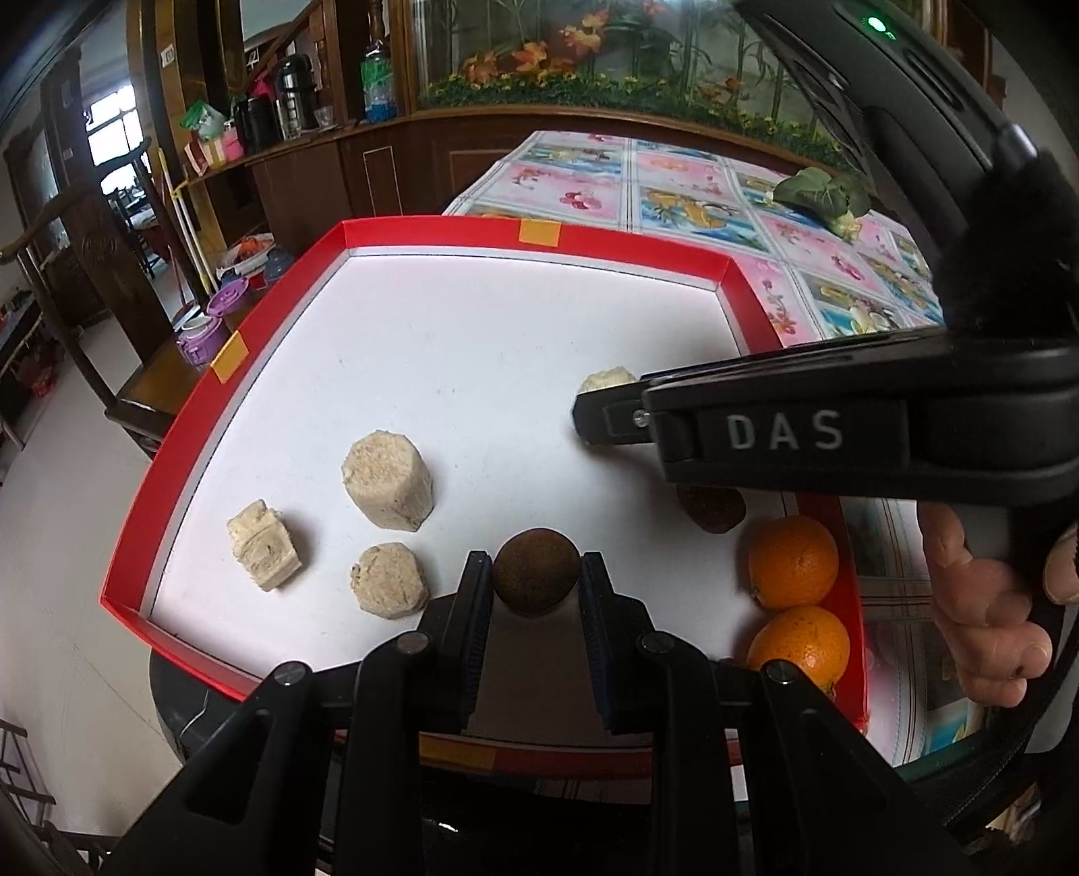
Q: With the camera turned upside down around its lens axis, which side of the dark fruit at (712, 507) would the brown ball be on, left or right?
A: right
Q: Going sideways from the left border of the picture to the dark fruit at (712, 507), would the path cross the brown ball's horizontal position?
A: yes
